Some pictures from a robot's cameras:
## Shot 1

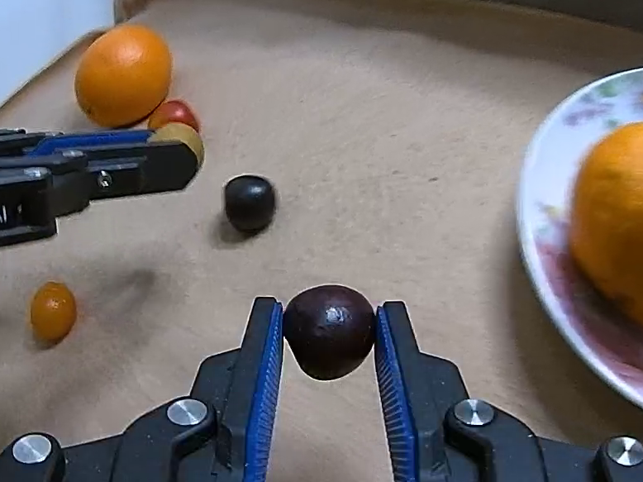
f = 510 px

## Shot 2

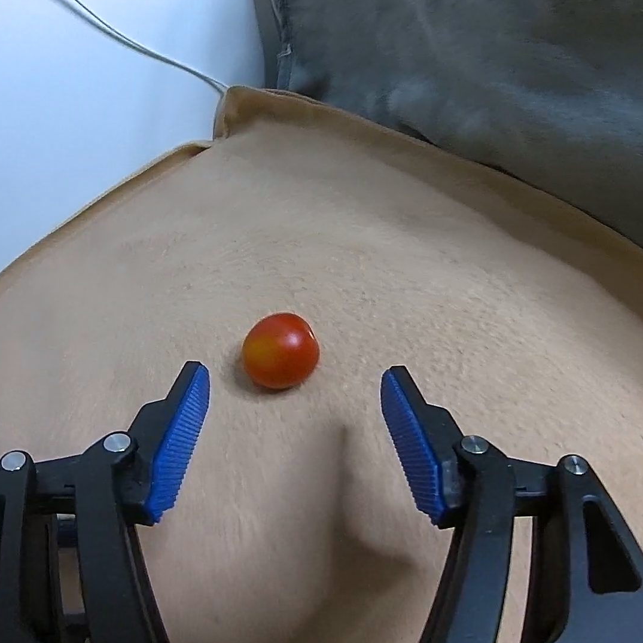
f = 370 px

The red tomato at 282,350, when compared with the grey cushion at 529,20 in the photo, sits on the left.
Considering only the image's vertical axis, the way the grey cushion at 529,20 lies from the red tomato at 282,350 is up.
